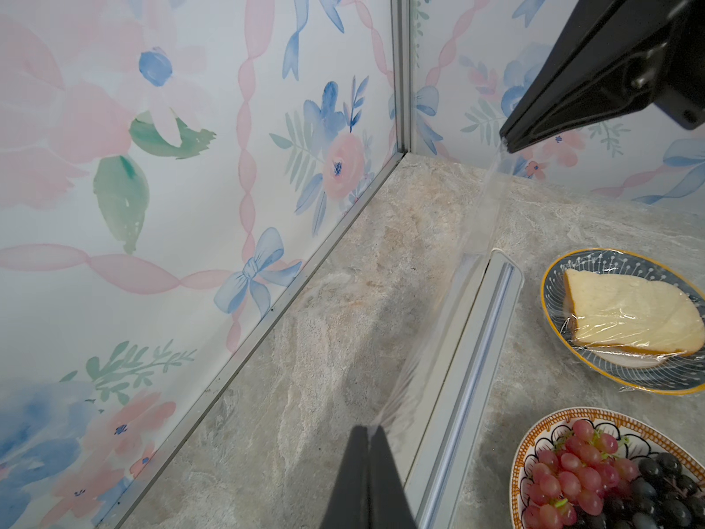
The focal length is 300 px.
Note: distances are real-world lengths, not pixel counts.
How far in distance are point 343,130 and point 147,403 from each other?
0.505 meters

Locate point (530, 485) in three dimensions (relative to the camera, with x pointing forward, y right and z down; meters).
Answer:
(0.288, 0.181, 0.210)

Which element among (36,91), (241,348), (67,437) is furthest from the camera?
(241,348)

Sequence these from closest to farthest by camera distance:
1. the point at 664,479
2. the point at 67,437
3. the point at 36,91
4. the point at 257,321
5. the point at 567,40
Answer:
the point at 567,40 → the point at 36,91 → the point at 664,479 → the point at 67,437 → the point at 257,321

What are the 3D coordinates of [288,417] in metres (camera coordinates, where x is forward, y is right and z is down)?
(0.396, -0.085, 0.190)

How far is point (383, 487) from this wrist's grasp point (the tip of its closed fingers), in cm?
2.8

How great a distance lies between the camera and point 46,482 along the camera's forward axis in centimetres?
31.7

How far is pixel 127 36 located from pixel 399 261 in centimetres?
42.1

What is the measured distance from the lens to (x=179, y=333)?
0.400 meters

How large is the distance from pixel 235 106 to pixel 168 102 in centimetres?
8.1

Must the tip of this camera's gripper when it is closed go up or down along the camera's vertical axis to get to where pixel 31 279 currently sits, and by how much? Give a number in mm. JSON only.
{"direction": "up", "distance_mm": 40}

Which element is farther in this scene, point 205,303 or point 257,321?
point 257,321

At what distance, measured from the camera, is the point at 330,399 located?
402 millimetres

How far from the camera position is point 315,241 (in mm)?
594

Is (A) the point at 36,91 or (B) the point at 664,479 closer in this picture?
(A) the point at 36,91

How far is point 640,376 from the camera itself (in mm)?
331

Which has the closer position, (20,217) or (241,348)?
(20,217)

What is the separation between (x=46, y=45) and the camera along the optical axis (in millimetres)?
239

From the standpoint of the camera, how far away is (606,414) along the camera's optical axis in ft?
1.001

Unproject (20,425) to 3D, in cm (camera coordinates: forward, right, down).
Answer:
(28.8, -30.6, 13.9)

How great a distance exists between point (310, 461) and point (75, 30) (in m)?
0.447

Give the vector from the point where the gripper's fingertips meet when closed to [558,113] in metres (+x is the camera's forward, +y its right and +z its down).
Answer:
(0.073, 0.115, -0.134)

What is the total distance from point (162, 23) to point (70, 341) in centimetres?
30.1

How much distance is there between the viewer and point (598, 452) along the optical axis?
281 mm

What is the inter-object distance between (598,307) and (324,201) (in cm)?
46.4

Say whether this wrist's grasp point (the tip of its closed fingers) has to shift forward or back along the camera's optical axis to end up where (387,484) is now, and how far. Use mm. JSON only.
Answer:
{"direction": "back", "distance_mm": 27}

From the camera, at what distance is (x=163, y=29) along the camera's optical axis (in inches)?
11.66
